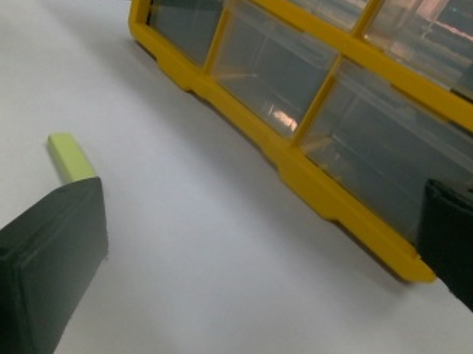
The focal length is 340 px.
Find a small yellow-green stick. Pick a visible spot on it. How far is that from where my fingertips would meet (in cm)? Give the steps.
Where the fingertips would meet: at (257, 193), depth: about 11.2 cm
Small yellow-green stick: at (68, 156), depth: about 20.0 cm
Forward = object depth - fingertip depth = 20.0 - 11.2 = 8.8 cm
Right of the fingertips: about -10.6 cm
Down from the fingertips: about -1.6 cm
Distance = sqrt(forward^2 + right^2 + down^2) = sqrt(8.8^2 + (-10.6)^2 + (-1.6)^2) = 13.9 cm
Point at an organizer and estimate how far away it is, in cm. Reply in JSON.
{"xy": [365, 125], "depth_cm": 23.7}
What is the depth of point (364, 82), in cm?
22.1
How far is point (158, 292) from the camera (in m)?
0.17
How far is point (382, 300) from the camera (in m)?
0.21
